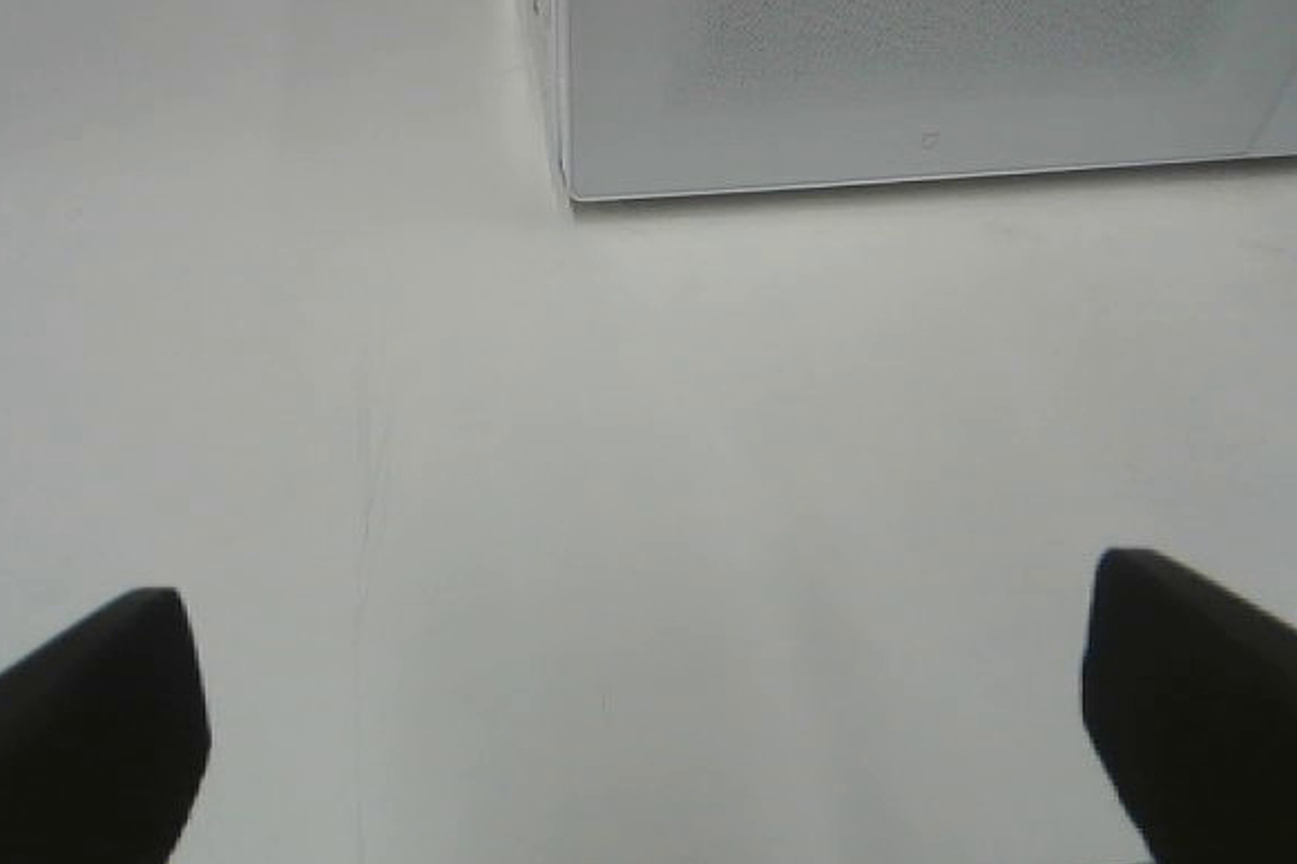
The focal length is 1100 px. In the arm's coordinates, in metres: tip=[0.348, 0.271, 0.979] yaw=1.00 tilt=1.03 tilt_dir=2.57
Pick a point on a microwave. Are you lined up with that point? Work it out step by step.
Microwave: at (740, 41)
Spot straight below the gripper: below the image
Offset right in the image: about 0.043 m
Offset up in the image: about 0.342 m
Image right, in the arm's axes = (cos(yaw), sin(yaw)) = (cos(1.00), sin(1.00)) = (0.540, 0.841)
Image up, in the arm's axes = (-sin(yaw), cos(yaw)) = (-0.841, 0.540)
Move = offset right * image right + offset up * image up = 0.043 * (0.540, 0.841) + 0.342 * (-0.841, 0.540) = (-0.264, 0.221) m
New position = tip + move = (0.348, 0.271) + (-0.264, 0.221) = (0.084, 0.492) m
Distance to move = sqrt((-0.264)^2 + 0.221^2) = 0.344 m
Lined up (within 0.02 m)? 0.344 >= 0.02, so no
